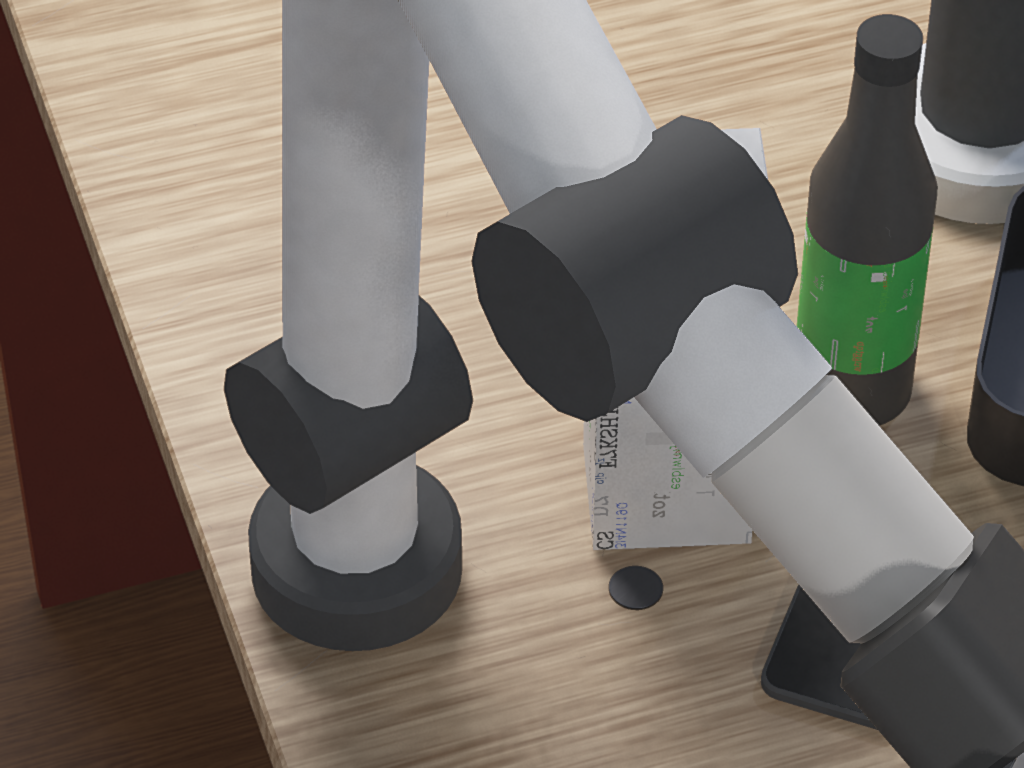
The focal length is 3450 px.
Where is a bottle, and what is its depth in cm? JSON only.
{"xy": [872, 226], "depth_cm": 159.2}
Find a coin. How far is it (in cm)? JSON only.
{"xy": [635, 587], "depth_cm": 162.4}
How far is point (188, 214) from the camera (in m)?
1.796
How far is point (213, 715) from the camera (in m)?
2.545
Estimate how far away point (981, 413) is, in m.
1.658
